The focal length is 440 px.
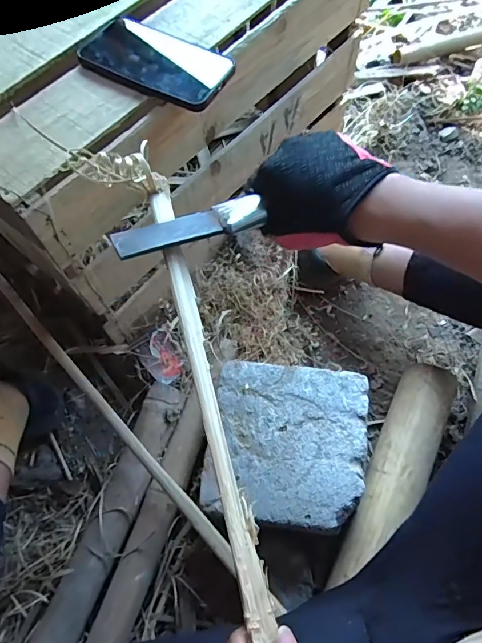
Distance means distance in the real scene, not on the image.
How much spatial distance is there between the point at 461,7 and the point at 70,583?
139.1 centimetres

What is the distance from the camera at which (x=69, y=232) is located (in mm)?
462

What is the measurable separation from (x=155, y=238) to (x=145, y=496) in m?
0.364

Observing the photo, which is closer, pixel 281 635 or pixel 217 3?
pixel 281 635

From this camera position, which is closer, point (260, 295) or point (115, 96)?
point (115, 96)

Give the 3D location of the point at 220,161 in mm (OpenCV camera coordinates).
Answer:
(-28, -220, 596)

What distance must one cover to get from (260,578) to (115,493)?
1.065 feet

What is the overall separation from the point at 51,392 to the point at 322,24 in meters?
0.633

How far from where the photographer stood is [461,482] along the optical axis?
396 mm

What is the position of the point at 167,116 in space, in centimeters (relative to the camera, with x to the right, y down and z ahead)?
(-7.8, -21.5, 45.7)

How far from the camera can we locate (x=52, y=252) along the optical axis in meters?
0.451

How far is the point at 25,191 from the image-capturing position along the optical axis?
40.5cm

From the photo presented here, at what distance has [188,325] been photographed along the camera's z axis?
0.347 metres

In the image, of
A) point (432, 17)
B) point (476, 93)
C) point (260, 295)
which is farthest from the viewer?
point (432, 17)

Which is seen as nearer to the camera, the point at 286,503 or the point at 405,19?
the point at 286,503

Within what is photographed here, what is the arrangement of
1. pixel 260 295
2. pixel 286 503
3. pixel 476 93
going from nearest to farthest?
1. pixel 286 503
2. pixel 260 295
3. pixel 476 93

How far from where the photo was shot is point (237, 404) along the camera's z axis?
56.3 centimetres

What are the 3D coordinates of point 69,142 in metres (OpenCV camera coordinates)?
(-0.167, -0.175, 0.425)

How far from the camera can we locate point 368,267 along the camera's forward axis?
24.21 inches

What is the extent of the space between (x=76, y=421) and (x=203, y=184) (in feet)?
1.336

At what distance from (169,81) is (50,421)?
0.466m

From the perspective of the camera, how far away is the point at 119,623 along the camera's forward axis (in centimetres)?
49.9

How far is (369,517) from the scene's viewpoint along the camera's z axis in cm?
52.0
